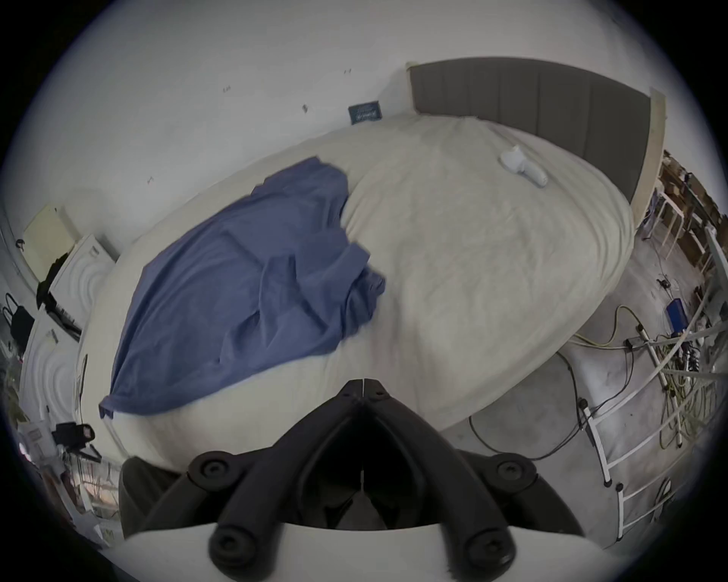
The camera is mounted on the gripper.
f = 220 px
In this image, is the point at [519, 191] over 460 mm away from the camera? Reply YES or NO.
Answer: NO
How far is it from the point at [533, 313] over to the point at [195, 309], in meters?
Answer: 0.432
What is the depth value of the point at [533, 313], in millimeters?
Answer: 176
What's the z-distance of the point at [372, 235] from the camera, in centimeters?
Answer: 27.6
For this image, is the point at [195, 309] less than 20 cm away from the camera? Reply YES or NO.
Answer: NO
